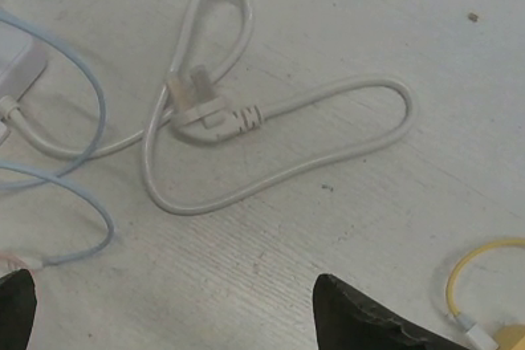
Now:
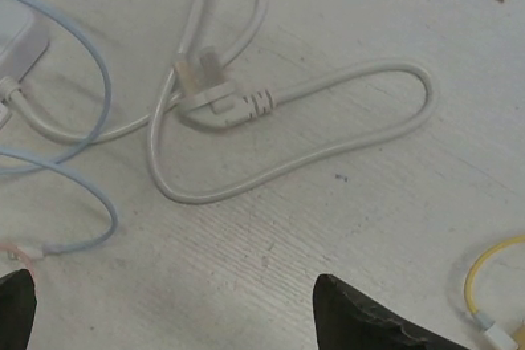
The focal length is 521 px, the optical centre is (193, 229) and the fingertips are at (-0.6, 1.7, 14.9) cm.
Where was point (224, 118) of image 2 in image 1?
[215, 132]
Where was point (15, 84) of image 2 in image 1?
[14, 103]
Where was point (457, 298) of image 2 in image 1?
[440, 301]
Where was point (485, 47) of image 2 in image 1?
[461, 63]
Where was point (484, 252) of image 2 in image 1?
[464, 257]
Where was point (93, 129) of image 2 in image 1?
[89, 144]
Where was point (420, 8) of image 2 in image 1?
[399, 27]
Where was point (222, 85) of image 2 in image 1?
[212, 101]
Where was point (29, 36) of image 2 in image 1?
[27, 58]
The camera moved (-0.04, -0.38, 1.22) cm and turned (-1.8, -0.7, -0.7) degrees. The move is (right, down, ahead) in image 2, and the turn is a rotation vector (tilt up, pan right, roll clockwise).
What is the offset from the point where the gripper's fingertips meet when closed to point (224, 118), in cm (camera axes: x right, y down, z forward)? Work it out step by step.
Same point in image 1: (215, 132)
Lens distortion: small
With the camera's turn undone = (215, 132) rotated by (1.8, 0.7, 0.7) degrees = (223, 115)
Parallax in y = 115 - 118 = -3 px, too small to triangulate
Estimated depth ≈ 28.1 cm
Right of the camera = (x - centre x) · depth / focal length = (224 - 193) · 28.1 / 521 = 1.7 cm
Down from the camera = (y - centre y) · depth / focal length = (118 - 229) · 28.1 / 521 = -6.0 cm
Offset = (right, down, depth) - fingertips = (1.7, -6.0, 28.1) - (-0.6, 1.7, 14.9) = (2.3, -7.7, 13.2) cm
Is that point where the fingertips would close? no
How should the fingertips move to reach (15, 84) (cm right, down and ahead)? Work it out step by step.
Same point in image 1: (14, 103)
Lens distortion: small
With the camera's turn undone = (14, 103) rotated by (1.8, 0.7, 0.7) degrees = (21, 84)
Parallax in x = 21 - 15 = 6 px, too small to triangulate
Estimated depth ≈ 28.9 cm
Right of the camera = (x - centre x) · depth / focal length = (15 - 193) · 28.9 / 521 = -9.9 cm
Down from the camera = (y - centre y) · depth / focal length = (84 - 229) · 28.9 / 521 = -8.0 cm
Offset = (right, down, depth) - fingertips = (-9.9, -8.0, 28.9) - (-0.6, 1.7, 14.9) = (-9.3, -9.7, 14.0) cm
Is that point where the fingertips would close? no
